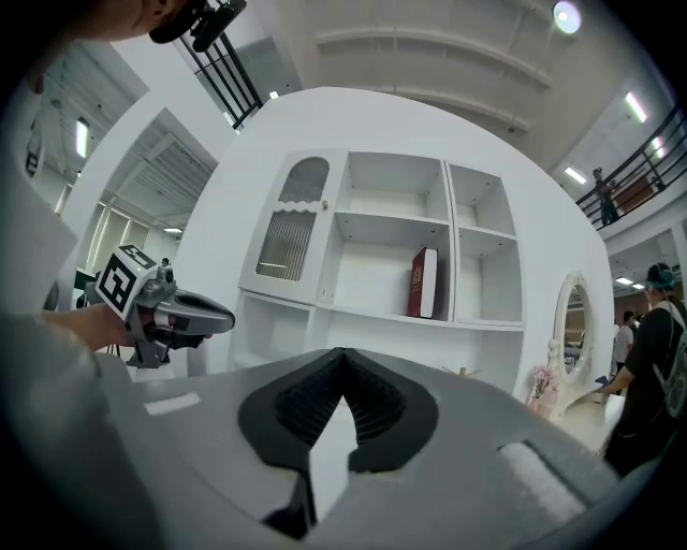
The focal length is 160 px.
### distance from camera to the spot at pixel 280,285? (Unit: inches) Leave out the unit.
19

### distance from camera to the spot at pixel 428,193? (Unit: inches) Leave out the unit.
27

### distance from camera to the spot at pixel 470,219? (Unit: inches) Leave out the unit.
27

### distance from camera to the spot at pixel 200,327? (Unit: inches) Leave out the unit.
6

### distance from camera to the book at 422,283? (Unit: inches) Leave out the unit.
18

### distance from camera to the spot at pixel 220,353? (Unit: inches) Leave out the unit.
26

